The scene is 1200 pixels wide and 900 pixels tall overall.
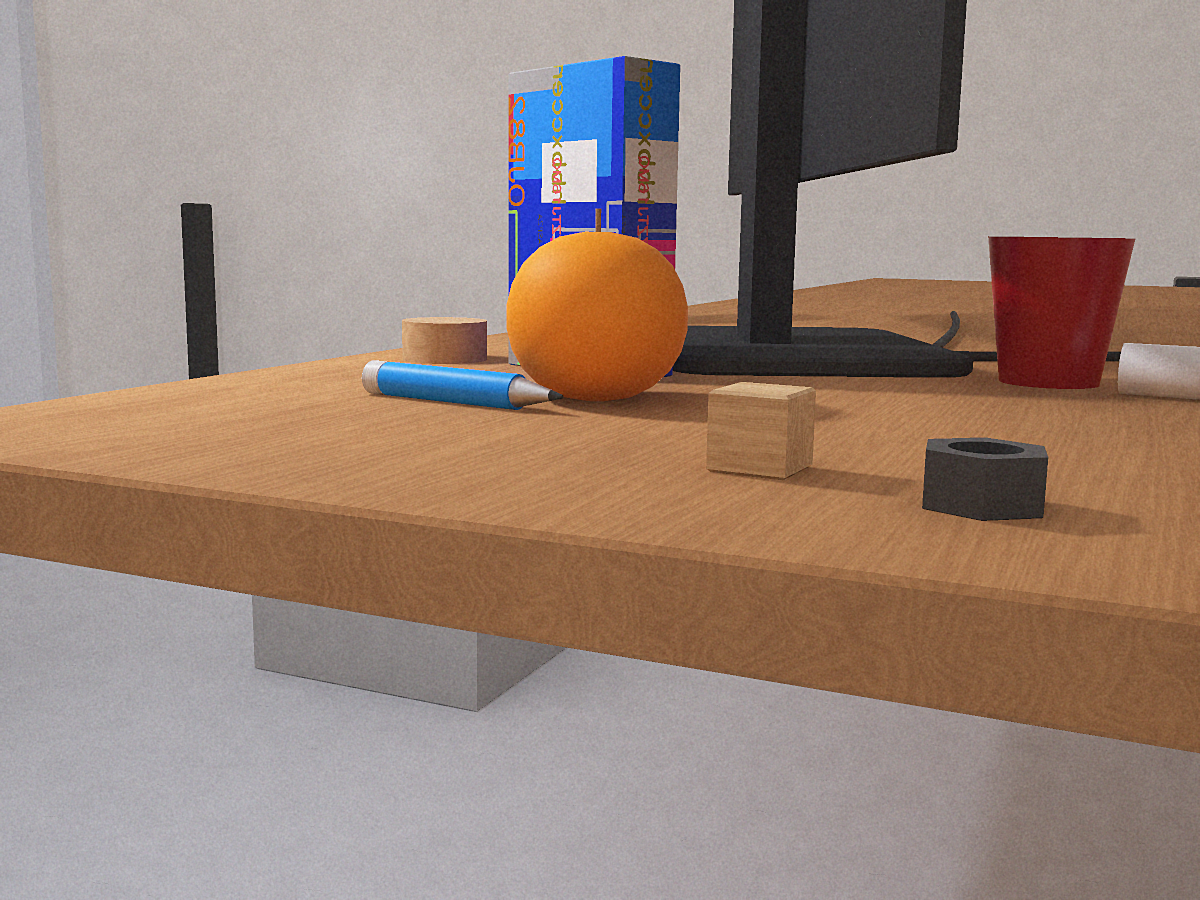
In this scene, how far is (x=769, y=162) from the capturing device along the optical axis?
705 mm

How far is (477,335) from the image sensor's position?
68.8 cm

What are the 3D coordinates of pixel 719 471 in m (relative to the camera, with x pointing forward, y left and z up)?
(0.382, -0.038, -0.007)

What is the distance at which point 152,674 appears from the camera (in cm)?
191.6

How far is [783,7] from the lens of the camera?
689 millimetres

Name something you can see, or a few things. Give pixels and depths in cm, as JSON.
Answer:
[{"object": "cube", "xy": [760, 430], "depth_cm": 37.3}, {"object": "marker", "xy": [454, 385], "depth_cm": 51.8}]

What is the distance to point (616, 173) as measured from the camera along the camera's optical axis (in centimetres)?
59.7

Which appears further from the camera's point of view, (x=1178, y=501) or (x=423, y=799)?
(x=423, y=799)

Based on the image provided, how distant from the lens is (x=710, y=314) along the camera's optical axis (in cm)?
112.3

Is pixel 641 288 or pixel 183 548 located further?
pixel 641 288

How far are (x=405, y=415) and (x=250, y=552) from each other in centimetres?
15.5

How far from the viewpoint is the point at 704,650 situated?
0.954 feet

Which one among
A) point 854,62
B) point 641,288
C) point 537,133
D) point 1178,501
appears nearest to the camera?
point 1178,501

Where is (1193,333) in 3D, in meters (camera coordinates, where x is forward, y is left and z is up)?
(0.981, -0.485, 0.095)

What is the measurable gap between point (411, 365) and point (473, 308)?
2.80 m

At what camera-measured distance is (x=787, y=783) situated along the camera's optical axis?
1569 mm

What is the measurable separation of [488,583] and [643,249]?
241 mm

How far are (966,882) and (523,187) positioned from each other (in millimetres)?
1027
